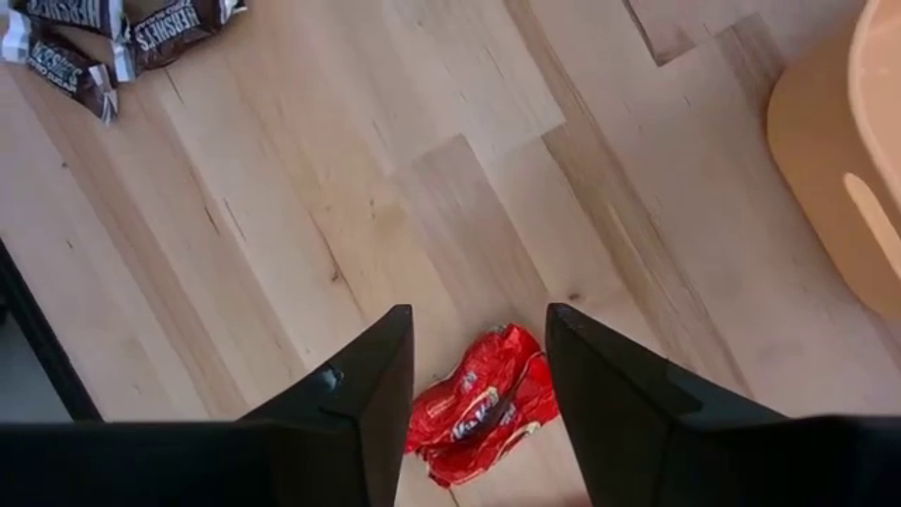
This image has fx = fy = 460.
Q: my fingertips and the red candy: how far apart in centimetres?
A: Approximately 11.7 cm.
